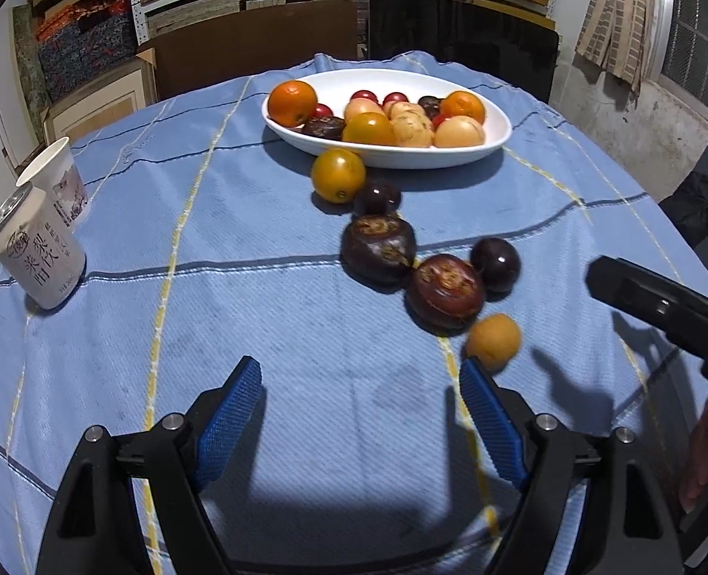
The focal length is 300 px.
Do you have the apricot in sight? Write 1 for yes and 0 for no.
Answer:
1
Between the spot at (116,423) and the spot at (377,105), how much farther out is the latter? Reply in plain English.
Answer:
Around 11.8 centimeters, I think.
